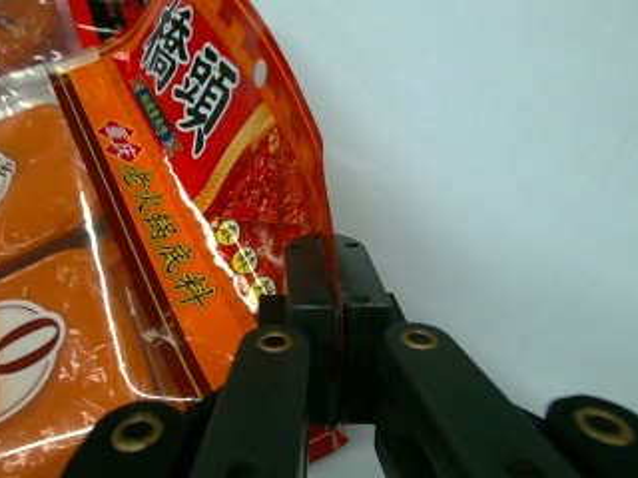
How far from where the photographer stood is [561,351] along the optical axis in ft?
0.405

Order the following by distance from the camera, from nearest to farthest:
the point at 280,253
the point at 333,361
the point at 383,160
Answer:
the point at 333,361, the point at 280,253, the point at 383,160

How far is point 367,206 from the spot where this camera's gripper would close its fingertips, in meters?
0.046

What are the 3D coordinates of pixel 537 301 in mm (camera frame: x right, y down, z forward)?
(63, 18, 131)

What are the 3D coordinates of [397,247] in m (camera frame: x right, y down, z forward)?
(0.025, 0.003, 0.142)

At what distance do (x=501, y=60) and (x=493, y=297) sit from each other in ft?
0.359

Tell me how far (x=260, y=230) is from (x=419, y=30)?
0.138 m

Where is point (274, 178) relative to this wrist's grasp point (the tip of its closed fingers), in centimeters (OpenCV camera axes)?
(-1.2, -2.3, 0.4)

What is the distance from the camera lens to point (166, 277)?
0.374 ft

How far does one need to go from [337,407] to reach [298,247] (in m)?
0.036

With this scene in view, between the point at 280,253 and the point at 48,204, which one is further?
the point at 48,204

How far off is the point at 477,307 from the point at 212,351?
0.078m

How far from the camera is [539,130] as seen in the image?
16.6 cm

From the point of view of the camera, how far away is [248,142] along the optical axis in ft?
0.404

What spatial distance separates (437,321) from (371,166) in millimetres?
61

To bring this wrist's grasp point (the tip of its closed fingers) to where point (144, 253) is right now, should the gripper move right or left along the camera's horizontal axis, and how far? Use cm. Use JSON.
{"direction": "left", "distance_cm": 4.9}

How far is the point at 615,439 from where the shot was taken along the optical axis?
2.07 inches

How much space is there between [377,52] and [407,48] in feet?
0.043

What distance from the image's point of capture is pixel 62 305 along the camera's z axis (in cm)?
10.6

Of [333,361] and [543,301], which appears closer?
[333,361]

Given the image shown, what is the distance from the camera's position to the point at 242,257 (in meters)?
0.117

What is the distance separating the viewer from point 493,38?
0.195 metres

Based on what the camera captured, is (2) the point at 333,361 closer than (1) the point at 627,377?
Yes

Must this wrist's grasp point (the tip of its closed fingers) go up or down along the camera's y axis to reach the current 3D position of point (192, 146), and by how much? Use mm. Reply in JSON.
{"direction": "up", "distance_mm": 38}

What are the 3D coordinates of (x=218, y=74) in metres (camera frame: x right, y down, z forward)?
(-0.032, -0.052, 0.134)

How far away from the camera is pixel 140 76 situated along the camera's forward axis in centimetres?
16.8

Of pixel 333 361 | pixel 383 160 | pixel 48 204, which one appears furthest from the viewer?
pixel 383 160
